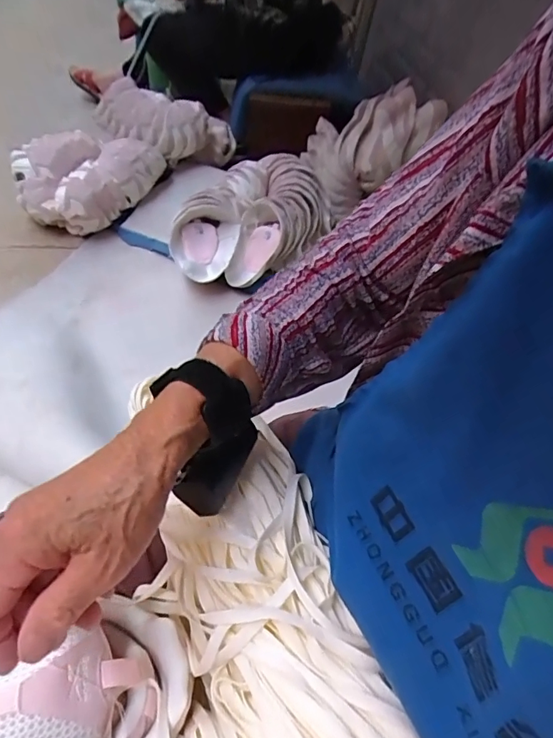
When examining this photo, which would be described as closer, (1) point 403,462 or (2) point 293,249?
(1) point 403,462

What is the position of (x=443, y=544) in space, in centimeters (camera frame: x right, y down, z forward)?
(9.0, 9.5, 25.1)

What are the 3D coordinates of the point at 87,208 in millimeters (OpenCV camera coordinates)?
(-490, -416, 1211)

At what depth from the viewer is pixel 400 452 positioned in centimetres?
27.1

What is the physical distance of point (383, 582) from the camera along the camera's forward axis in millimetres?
266

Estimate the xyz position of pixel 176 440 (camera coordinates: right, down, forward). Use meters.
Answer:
(-0.054, 0.039, 0.251)

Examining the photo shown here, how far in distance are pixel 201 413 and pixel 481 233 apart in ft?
0.570

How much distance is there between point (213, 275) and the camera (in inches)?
43.26

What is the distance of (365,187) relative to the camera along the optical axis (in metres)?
1.304

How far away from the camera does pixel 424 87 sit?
3.956 feet

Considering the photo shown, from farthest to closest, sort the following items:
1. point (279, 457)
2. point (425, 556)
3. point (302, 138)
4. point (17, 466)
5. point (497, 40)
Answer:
point (302, 138) → point (497, 40) → point (17, 466) → point (279, 457) → point (425, 556)

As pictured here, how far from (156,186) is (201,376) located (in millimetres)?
1220

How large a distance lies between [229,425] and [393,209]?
17.1 centimetres

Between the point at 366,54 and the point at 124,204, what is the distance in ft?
3.702

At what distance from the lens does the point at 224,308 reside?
1174mm

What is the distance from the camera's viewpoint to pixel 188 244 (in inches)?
44.26

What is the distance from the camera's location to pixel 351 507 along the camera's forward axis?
0.962 ft

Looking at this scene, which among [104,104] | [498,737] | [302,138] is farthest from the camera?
[302,138]

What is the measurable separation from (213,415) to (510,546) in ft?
0.551

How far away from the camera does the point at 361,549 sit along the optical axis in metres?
0.280

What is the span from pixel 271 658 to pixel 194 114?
1434 millimetres

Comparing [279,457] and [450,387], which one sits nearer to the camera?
[450,387]

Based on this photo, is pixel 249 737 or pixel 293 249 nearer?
pixel 249 737
